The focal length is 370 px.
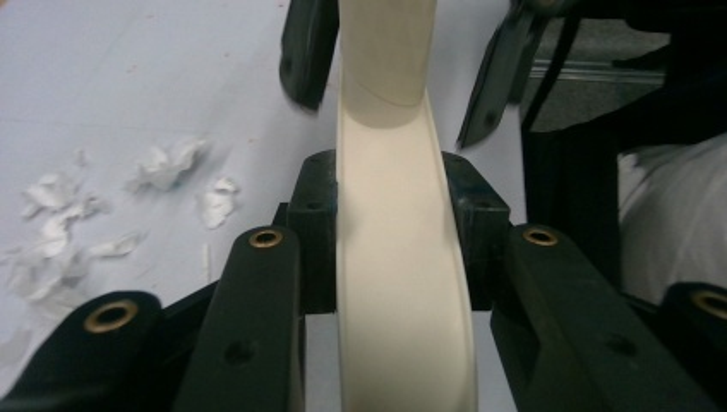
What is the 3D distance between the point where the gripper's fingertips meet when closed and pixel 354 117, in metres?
0.026

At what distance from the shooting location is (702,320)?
0.061 m

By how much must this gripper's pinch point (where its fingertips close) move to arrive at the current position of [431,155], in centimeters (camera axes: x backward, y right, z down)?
(0.1, 1.5, -1.0)

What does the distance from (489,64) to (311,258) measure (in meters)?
0.082

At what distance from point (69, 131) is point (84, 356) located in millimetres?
304

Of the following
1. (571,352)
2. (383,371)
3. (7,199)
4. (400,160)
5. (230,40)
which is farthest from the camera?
(230,40)

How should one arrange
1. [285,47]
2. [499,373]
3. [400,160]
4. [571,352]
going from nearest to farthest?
[571,352] < [400,160] < [285,47] < [499,373]

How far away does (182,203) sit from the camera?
24.1 centimetres

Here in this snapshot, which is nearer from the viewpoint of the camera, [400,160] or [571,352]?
[571,352]

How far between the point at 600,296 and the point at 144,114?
317mm

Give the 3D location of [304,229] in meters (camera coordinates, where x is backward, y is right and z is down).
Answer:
(-0.086, -0.014, 0.005)

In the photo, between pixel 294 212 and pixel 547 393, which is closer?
pixel 547 393

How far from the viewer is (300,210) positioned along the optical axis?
3.38 inches

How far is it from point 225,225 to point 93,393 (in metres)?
0.190

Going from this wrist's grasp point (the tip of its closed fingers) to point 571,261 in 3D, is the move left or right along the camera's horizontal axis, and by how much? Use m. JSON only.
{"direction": "right", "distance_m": 0.036}

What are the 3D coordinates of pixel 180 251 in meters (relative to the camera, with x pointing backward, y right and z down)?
(-0.224, -0.110, 0.027)

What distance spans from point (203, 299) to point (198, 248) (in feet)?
0.541

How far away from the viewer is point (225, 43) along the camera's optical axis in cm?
32.2

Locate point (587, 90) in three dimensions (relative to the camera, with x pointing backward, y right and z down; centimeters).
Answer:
(-120.6, 72.9, -38.0)

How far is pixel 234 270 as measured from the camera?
0.071 metres

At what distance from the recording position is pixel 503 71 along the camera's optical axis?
116 mm

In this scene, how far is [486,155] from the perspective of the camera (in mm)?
239

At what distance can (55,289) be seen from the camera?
21.7 centimetres

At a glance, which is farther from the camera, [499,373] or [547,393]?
[499,373]

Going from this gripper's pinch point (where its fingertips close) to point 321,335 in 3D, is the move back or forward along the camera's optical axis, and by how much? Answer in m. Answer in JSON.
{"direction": "forward", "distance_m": 0.086}

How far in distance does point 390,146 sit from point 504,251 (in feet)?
0.147

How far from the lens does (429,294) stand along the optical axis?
3.23 inches
